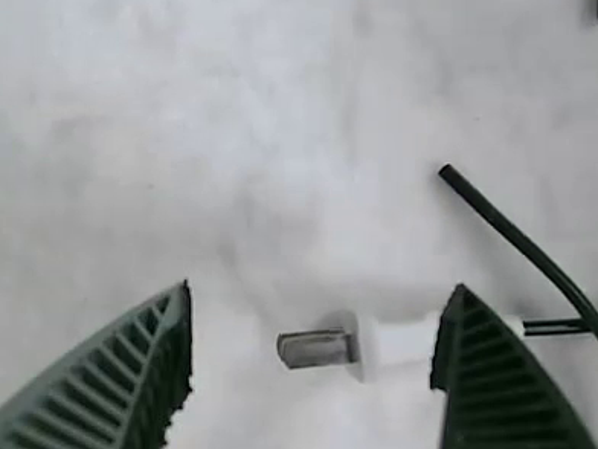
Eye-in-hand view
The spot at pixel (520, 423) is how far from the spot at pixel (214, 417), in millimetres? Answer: It comes to 86 millimetres.
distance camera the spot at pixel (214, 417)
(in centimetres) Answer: It's roughly 16.3 centimetres from the lens.
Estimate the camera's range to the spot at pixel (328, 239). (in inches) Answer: Maybe 6.5 inches.
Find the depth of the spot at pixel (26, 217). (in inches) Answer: That's 6.5 inches.
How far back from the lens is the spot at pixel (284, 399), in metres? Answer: About 0.164 metres from the camera.
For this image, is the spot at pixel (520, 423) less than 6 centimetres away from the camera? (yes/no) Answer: no
